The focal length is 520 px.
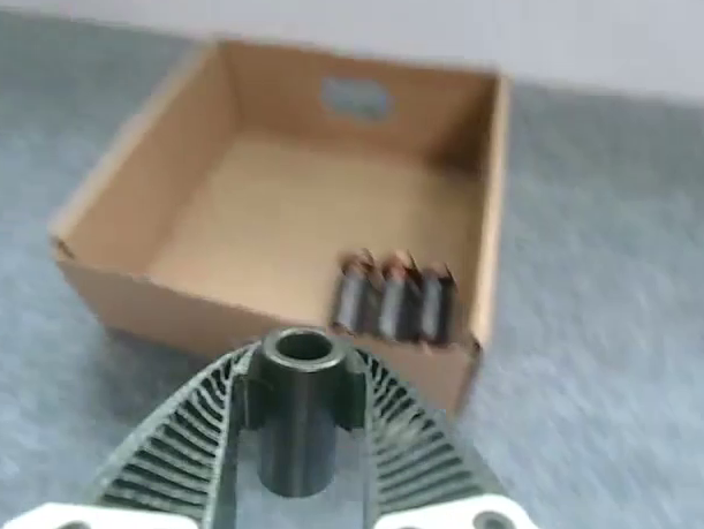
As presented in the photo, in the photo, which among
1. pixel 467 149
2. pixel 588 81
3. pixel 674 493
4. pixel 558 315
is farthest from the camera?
pixel 588 81

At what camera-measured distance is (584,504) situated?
0.217m

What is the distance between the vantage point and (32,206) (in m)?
0.341

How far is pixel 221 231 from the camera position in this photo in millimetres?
314

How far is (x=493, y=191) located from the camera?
231 millimetres

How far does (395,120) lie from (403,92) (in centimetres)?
2.0

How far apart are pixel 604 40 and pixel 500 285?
0.225 meters

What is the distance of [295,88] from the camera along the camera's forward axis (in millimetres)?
344

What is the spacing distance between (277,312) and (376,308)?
5.4 centimetres

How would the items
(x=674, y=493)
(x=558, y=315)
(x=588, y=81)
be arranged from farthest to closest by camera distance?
(x=588, y=81) → (x=558, y=315) → (x=674, y=493)

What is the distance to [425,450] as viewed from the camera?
90 mm

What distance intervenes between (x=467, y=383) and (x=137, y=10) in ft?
1.455

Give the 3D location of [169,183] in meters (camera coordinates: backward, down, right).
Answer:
(-0.290, -0.045, -0.101)

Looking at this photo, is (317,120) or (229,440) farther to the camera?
(317,120)

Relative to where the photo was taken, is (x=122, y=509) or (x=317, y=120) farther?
(x=317, y=120)

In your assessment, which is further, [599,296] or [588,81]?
[588,81]

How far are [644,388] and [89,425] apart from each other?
26.3 centimetres

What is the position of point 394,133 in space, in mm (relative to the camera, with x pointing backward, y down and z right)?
(-350, -89, 29)

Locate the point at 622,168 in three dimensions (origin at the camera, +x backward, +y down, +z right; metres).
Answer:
(-0.348, -0.064, 0.182)

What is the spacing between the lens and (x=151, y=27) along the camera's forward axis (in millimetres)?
478

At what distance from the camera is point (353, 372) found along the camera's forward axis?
11.1 centimetres

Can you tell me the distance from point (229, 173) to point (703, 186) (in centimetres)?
31.2

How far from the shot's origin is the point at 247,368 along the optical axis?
11.3 centimetres
